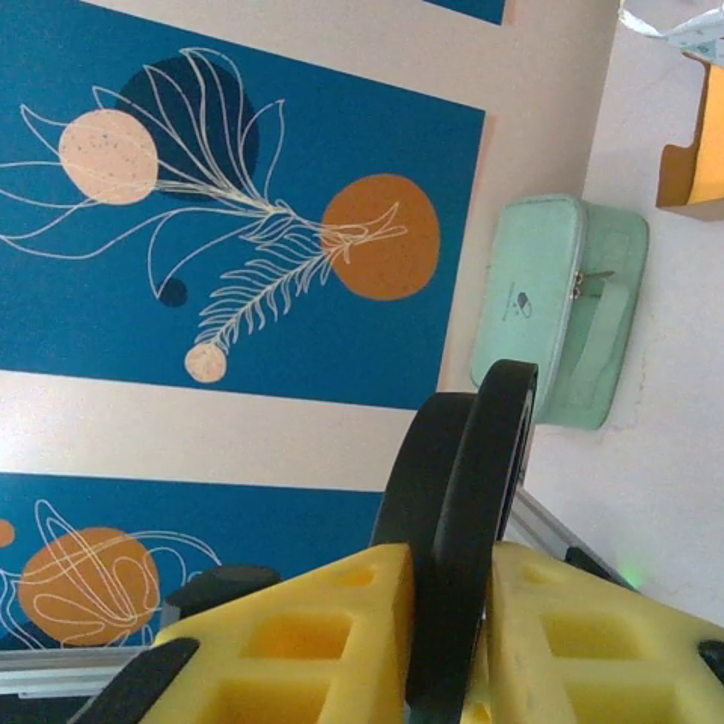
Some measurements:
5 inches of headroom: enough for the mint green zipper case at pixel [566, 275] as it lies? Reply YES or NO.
YES.
